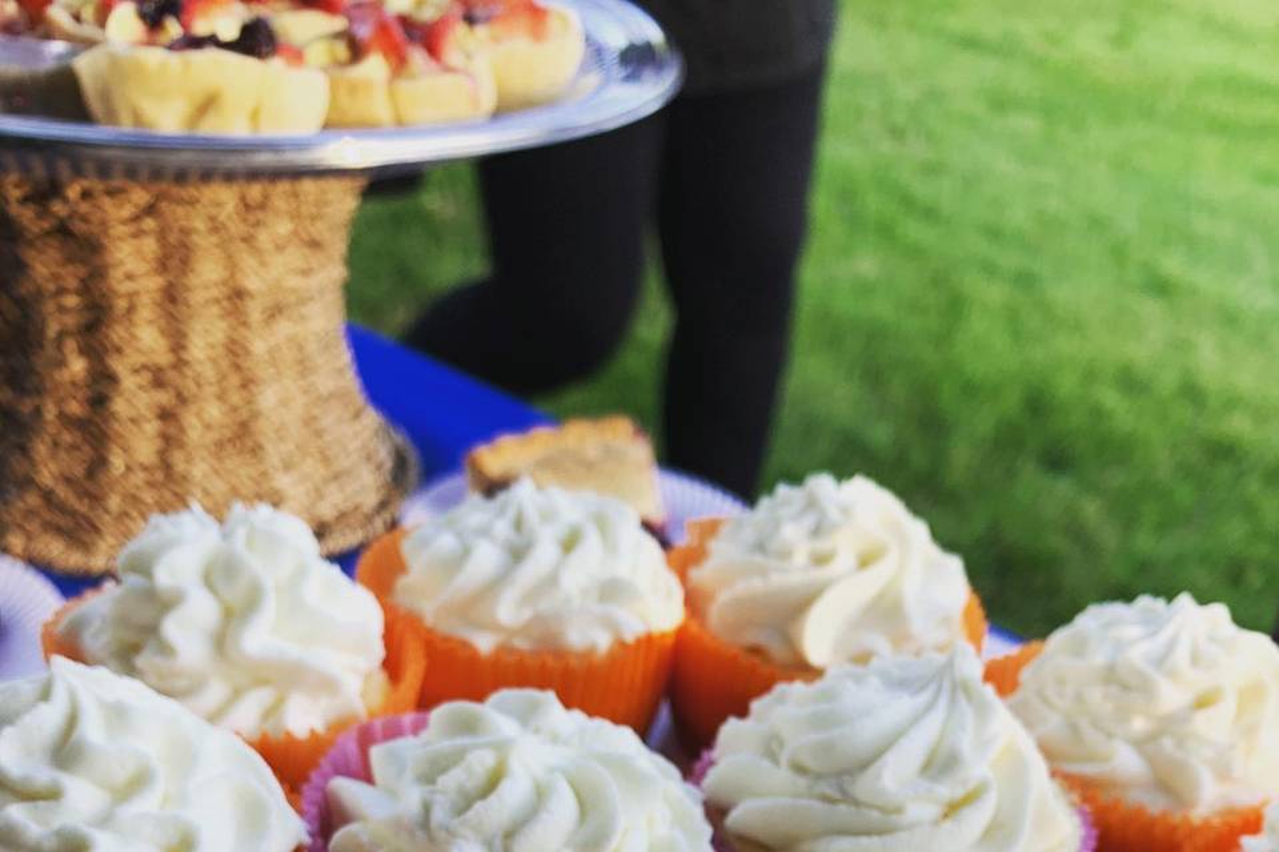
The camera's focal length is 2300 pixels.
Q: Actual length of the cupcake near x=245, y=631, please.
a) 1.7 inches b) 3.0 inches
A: b
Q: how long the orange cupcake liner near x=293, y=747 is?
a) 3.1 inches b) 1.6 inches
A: a
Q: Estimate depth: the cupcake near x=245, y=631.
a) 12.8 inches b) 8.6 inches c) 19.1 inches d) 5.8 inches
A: c
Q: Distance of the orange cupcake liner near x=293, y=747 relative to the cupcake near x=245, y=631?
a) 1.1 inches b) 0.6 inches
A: a
